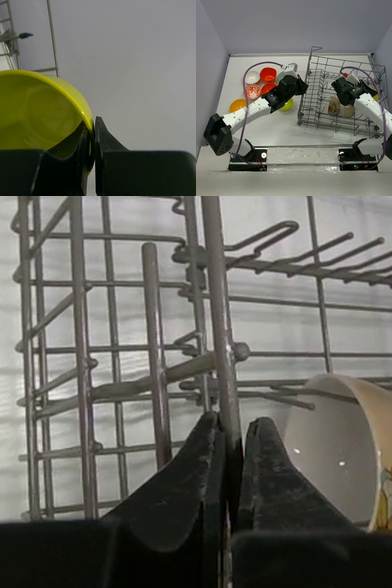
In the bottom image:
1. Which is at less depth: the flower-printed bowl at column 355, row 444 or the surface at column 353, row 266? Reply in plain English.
The flower-printed bowl at column 355, row 444, I think.
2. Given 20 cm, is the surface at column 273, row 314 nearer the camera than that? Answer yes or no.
No.
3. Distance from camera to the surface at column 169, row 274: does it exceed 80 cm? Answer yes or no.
No.
